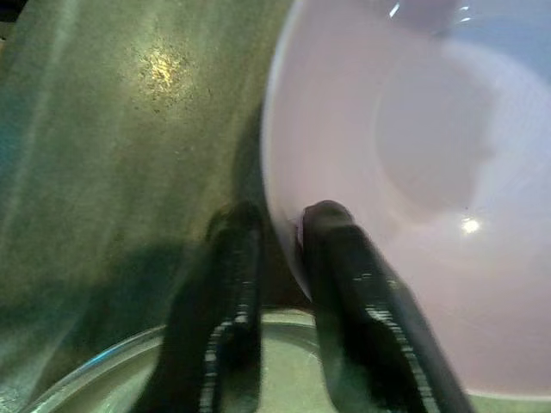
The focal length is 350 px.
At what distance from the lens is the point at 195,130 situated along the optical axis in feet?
0.382

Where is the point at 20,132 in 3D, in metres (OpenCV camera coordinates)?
(-0.077, -0.021, 0.105)

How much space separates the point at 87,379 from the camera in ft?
0.332

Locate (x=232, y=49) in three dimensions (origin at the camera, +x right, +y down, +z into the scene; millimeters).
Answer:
(-15, -51, 117)

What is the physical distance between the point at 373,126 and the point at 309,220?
47mm

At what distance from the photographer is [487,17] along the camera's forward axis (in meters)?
0.117

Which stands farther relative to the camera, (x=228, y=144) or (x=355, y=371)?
(x=228, y=144)

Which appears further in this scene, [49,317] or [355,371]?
[49,317]

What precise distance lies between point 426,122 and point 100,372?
5.20 inches

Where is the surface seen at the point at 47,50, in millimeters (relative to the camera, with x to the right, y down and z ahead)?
(-69, -46, 106)

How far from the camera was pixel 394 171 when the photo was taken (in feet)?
0.406

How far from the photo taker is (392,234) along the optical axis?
12.4 cm

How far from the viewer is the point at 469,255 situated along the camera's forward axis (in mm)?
130

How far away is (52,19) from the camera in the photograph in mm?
107

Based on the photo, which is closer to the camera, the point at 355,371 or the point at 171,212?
the point at 355,371

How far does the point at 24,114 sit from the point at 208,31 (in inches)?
2.46

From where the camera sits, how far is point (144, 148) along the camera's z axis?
113 mm

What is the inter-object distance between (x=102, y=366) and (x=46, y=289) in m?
0.030

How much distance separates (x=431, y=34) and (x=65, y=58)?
0.390ft

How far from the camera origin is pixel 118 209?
112 millimetres

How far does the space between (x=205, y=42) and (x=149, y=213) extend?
60 millimetres
